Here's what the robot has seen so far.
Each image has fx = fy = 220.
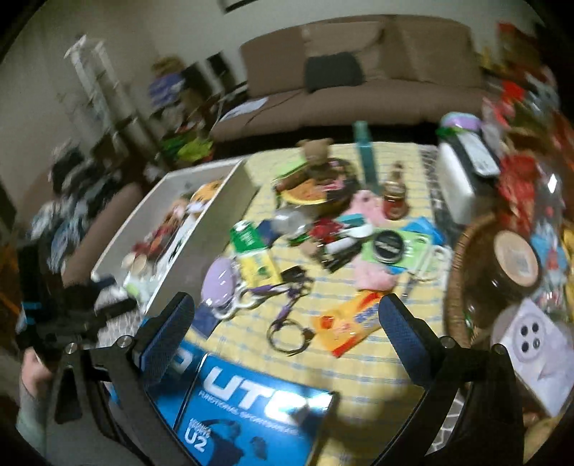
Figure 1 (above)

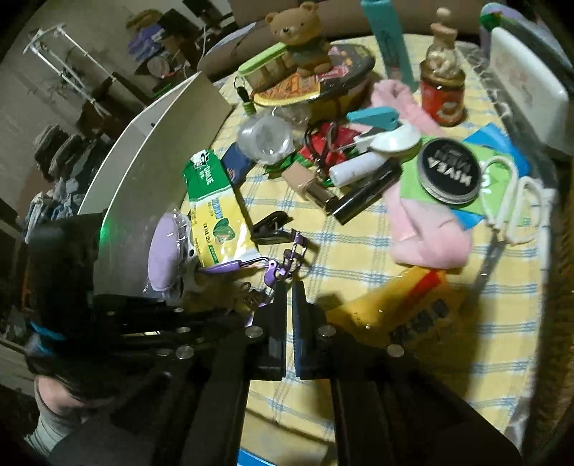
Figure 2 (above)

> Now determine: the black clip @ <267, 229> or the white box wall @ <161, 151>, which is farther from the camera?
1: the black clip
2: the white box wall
2
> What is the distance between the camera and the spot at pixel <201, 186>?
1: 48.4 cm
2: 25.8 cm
2
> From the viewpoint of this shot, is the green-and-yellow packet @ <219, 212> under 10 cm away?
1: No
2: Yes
1
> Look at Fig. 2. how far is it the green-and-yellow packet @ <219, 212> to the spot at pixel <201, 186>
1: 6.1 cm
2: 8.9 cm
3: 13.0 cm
1
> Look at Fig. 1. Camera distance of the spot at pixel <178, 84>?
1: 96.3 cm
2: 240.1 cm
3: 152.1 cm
3
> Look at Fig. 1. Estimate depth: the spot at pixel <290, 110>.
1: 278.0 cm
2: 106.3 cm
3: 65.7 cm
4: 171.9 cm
2
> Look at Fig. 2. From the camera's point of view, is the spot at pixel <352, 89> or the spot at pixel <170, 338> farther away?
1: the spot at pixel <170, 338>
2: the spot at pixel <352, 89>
2
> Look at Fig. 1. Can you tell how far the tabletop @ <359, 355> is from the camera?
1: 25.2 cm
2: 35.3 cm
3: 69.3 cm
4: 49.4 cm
1
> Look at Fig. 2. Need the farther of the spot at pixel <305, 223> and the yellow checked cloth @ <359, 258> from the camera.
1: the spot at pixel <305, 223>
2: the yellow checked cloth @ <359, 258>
1
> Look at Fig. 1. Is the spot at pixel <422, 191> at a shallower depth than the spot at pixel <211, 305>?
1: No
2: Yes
1
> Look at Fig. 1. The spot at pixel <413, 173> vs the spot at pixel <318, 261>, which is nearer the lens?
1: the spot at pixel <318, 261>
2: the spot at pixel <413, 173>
1
